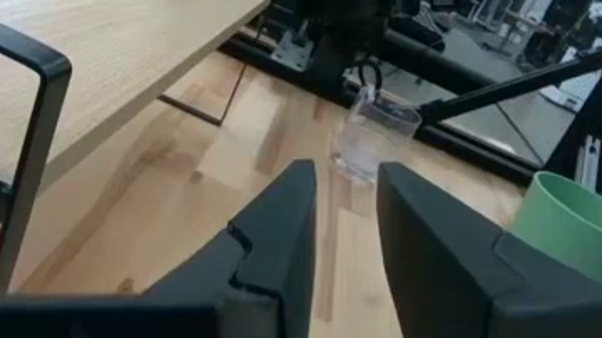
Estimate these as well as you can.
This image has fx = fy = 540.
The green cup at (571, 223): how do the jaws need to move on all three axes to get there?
right: 18.2 centimeters / down: 16.4 centimeters / forward: 23.1 centimeters

